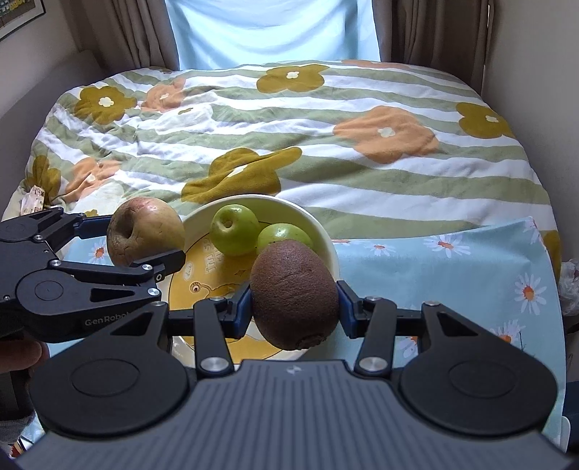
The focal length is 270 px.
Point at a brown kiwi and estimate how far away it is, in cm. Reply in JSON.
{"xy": [294, 293], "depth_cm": 11.3}
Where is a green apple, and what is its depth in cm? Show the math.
Pixel: (234, 230)
Edge pixels: (228, 255), (241, 205)
Apparent size = sqrt((241 - 228)^2 + (255 - 205)^2) = 52 px
Actual size ≈ 5.3 cm
Depth = focal length * actual size / apparent size = 270 * 5.3 / 52 = 27.5 cm
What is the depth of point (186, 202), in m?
0.59
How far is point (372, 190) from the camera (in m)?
0.56
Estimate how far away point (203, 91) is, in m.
0.94
